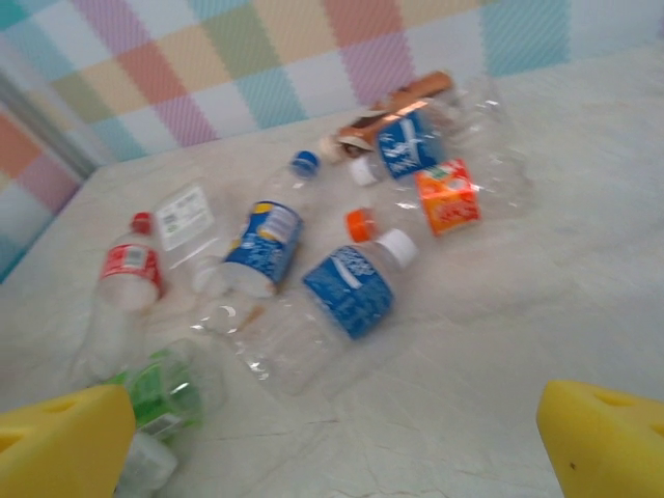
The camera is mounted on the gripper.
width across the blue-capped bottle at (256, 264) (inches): 2.0
